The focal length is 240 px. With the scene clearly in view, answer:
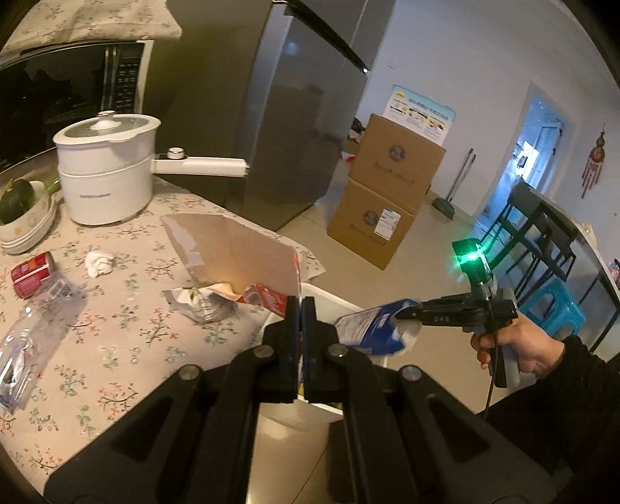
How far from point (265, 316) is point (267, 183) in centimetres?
48.1

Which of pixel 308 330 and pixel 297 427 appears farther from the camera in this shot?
pixel 297 427

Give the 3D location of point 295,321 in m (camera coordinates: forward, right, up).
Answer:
(0.103, -0.002, -0.035)

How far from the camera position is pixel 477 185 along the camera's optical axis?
2.098 metres

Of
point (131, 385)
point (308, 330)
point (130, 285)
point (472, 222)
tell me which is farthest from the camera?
point (472, 222)

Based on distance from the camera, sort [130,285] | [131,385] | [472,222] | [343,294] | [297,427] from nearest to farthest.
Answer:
[131,385]
[130,285]
[297,427]
[343,294]
[472,222]

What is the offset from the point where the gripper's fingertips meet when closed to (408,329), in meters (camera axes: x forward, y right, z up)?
(0.151, 0.146, -0.079)

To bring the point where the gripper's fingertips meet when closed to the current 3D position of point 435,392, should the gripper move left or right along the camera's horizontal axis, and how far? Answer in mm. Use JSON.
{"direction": "right", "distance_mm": 42}

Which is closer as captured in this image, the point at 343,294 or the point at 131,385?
the point at 131,385

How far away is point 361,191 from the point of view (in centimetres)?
97.1

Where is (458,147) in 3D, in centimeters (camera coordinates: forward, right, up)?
(202.7, 173.7, 106.2)

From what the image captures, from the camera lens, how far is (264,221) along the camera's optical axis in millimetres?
825

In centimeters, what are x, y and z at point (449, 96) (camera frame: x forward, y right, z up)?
(181.6, 160.9, 158.4)

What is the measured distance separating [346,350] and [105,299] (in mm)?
336

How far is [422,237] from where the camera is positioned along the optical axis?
150.7 centimetres

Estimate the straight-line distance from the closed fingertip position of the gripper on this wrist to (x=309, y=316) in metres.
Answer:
0.024

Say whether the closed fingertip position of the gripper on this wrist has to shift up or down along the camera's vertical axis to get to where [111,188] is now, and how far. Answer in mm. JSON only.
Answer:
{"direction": "up", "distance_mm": 132}

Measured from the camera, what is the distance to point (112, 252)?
31.1 centimetres

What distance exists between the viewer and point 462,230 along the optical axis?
6.500 ft

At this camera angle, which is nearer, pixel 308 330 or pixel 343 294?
pixel 308 330

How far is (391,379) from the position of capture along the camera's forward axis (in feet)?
0.220

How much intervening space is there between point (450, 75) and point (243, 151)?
262.2 cm

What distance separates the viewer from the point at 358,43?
0.672 m

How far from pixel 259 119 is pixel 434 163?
0.657 meters

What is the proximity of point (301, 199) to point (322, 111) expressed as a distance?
413 millimetres

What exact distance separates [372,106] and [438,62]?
996 mm

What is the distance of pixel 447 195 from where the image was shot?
2337mm
